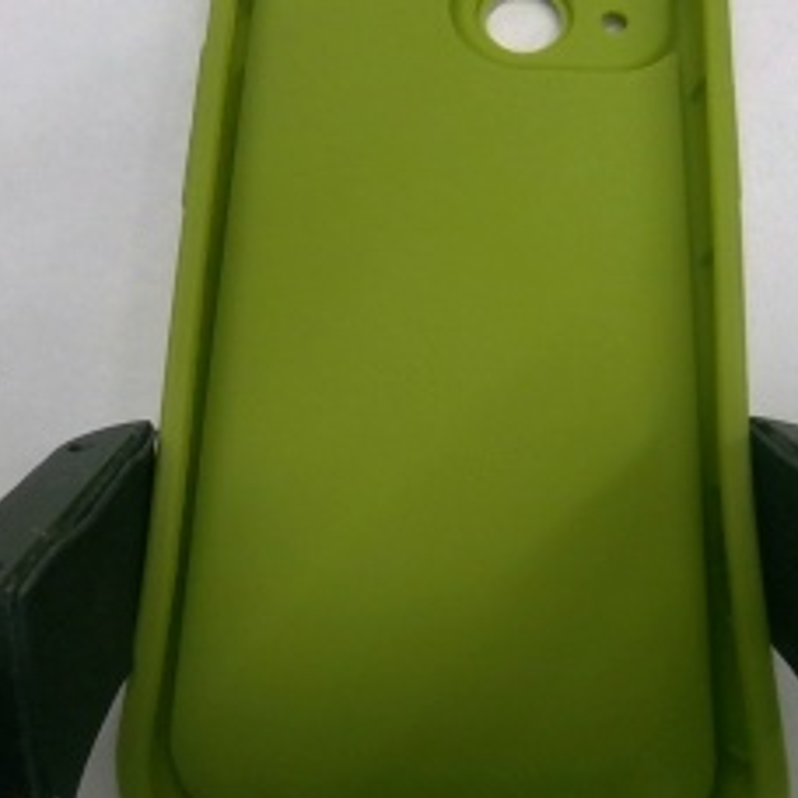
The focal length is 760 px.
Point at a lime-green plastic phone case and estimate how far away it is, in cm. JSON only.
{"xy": [453, 656], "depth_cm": 8.7}
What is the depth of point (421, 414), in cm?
9.4
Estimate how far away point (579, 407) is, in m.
0.093
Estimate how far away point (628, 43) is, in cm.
10.6
